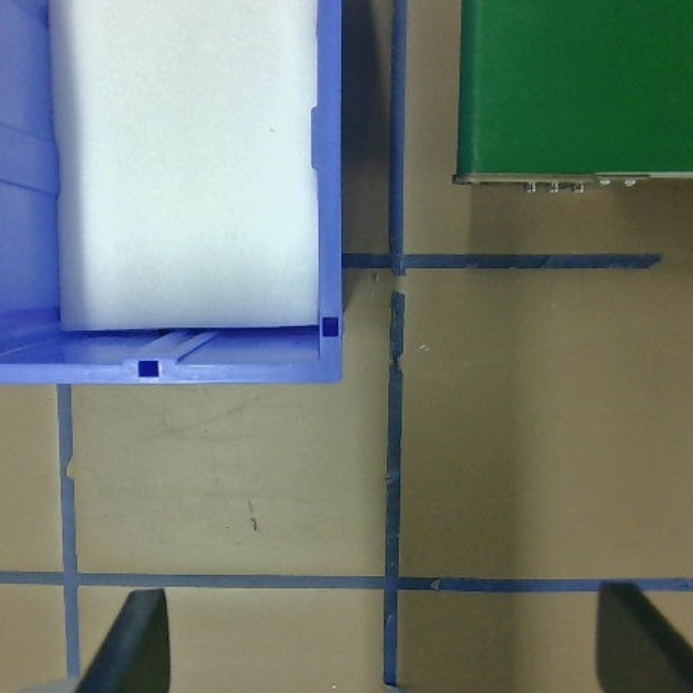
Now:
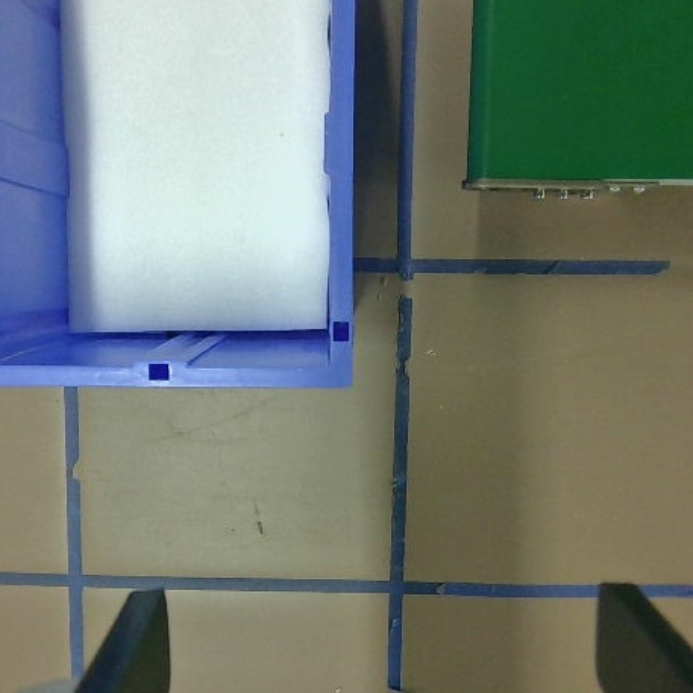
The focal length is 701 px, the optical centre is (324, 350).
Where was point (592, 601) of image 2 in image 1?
[589, 596]
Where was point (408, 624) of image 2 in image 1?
[403, 620]
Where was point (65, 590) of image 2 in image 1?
[61, 589]
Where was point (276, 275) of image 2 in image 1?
[268, 271]
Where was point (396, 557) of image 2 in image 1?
[391, 553]
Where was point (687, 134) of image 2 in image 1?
[678, 126]
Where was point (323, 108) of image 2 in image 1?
[312, 103]
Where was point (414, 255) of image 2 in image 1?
[406, 250]
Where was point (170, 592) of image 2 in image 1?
[169, 590]
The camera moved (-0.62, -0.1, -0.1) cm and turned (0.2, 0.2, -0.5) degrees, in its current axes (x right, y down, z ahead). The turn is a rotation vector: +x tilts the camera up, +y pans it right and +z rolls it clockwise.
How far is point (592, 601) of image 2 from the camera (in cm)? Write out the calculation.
Same point in image 1: (589, 596)
Lens distortion: small
With the camera's turn undone = (589, 596) rotated by (-0.2, -0.2, 0.5) degrees = (584, 601)
Disparity in x = 584 - 592 = -8 px, too small to triangulate
Estimated depth ≈ 48.2 cm
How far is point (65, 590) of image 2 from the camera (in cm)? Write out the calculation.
Same point in image 1: (61, 589)
Lens distortion: small
With the camera's turn undone = (61, 589) rotated by (-0.2, -0.2, 0.5) degrees = (56, 590)
Disparity in x = 56 - 65 = -9 px, too small to triangulate
Estimated depth ≈ 49.5 cm
